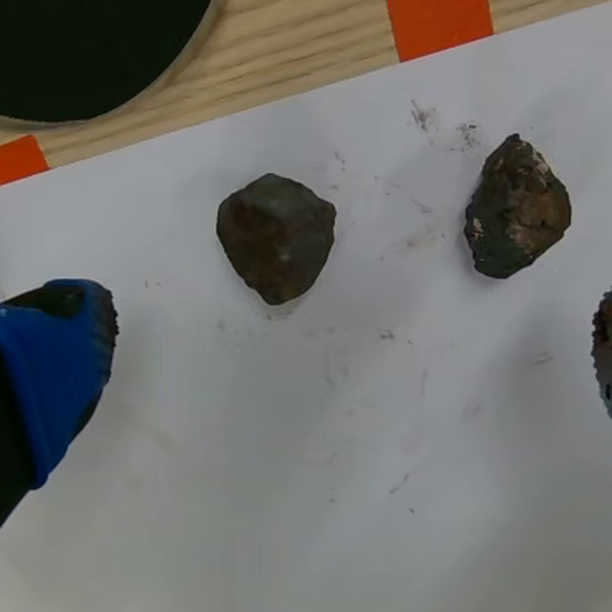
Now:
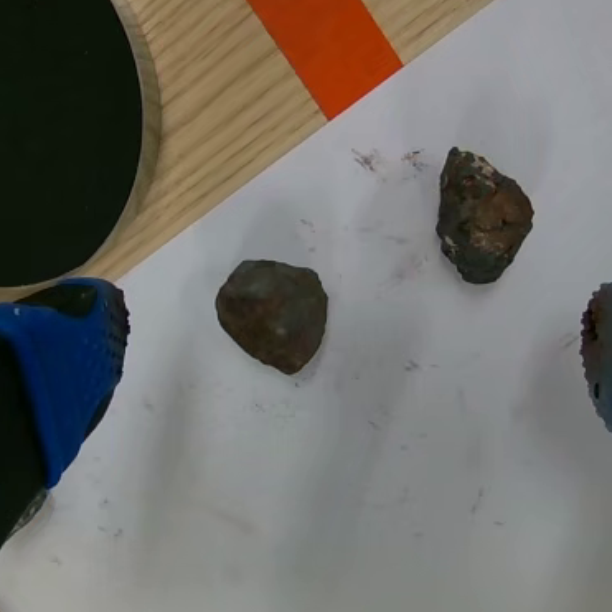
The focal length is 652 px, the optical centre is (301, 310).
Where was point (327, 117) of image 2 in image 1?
[399, 58]
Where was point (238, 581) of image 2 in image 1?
[139, 494]
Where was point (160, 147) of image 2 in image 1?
[217, 24]
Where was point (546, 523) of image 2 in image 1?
[457, 523]
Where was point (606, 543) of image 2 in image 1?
[504, 556]
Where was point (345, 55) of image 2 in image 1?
[441, 0]
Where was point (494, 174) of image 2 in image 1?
[547, 173]
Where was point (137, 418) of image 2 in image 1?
hidden
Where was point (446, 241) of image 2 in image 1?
[473, 224]
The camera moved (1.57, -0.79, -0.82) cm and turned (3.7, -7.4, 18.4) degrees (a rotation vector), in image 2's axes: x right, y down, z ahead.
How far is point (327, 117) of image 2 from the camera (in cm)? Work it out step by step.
In image 1: (399, 58)
Lens distortion: small
Without the rotation = (399, 58) rotated by (-3.7, 7.4, -18.4) degrees = (404, 69)
Shift in x = 404 - 327 = 77 px
Pixels from centre = 404 - 301 = 103 px
Depth = (focal length × move right - pixels from centre × move ahead) / shift = (652 × 1.57 - 103 × (-0.82)) / 77 = (1023.64 - (-84.46)) / 77 = 1108.1 / 77 = 14.4 cm
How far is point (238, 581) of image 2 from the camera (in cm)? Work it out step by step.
In image 1: (139, 494)
Lens distortion: small
Without the rotation = (139, 494) rotated by (-3.7, 7.4, -18.4) degrees = (295, 565)
Shift in x = 295 - 238 = 57 px
Pixels from centre = 295 - 301 = -6 px
Depth = (focal length × move right - pixels from centre × move ahead) / shift = (652 × 1.57 - (-6) × (-0.82)) / 57 = (1023.64 - 4.92) / 57 = 1018.72 / 57 = 17.9 cm
